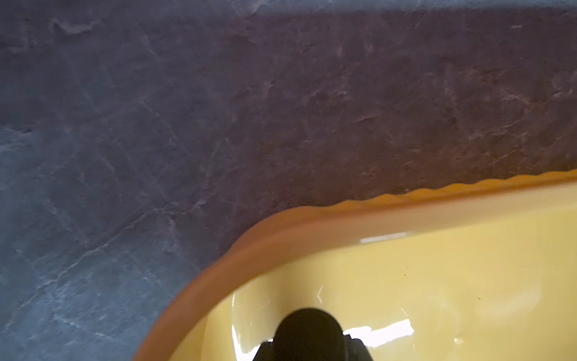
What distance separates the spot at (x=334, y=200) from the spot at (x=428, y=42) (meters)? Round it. 0.07 meters.
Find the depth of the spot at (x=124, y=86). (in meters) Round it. 0.11 meters.
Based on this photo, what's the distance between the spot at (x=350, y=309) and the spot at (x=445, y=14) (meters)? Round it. 0.12 meters.
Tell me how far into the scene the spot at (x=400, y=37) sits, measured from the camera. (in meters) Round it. 0.12 meters.
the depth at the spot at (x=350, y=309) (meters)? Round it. 0.13 meters.
